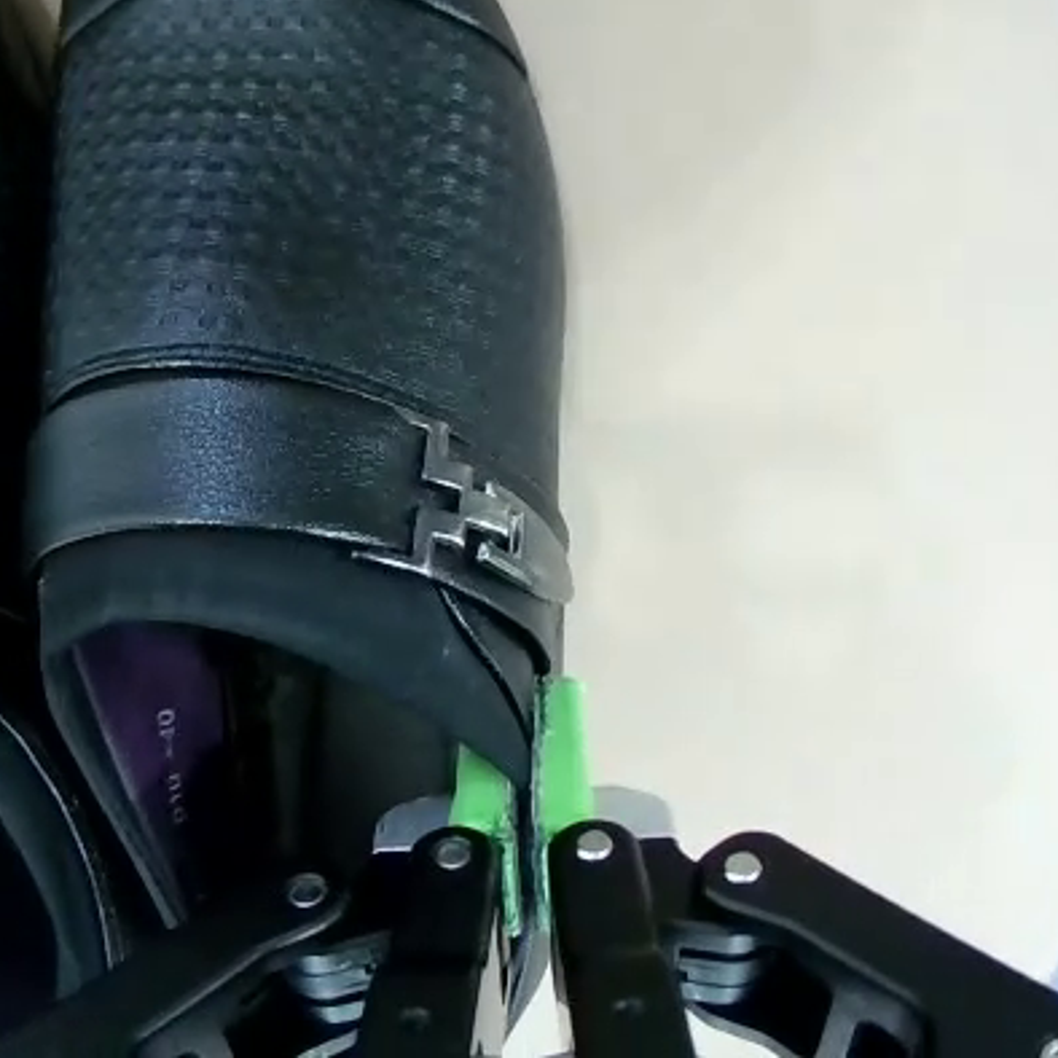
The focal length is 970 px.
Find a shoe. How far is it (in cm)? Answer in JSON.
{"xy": [302, 541], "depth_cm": 11.4}
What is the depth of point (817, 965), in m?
0.08
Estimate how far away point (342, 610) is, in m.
0.11
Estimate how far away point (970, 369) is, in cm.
19.9
